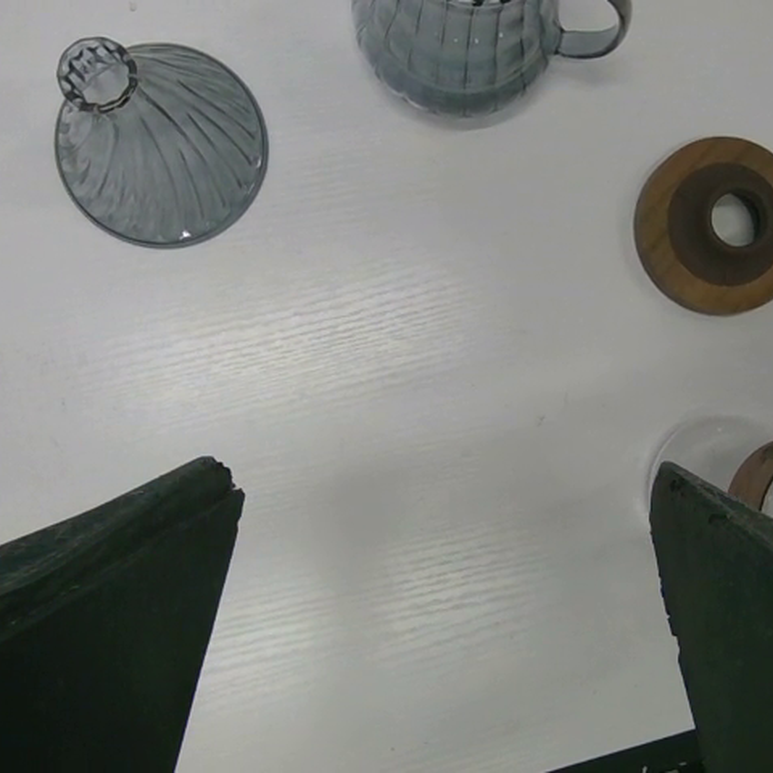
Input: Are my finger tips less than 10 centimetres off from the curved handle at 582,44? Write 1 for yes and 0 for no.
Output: 0
